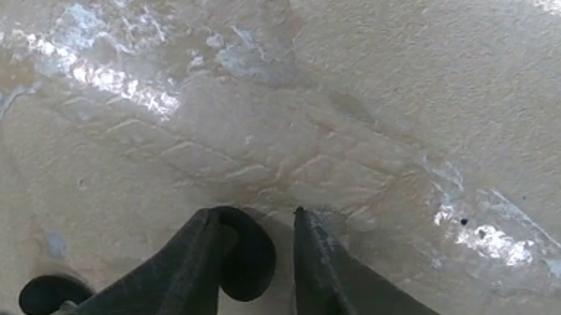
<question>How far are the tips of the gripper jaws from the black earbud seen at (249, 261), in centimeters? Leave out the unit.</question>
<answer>1.4</answer>
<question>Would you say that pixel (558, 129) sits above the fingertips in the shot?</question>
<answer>yes</answer>
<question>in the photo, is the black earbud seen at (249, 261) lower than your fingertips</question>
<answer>yes</answer>
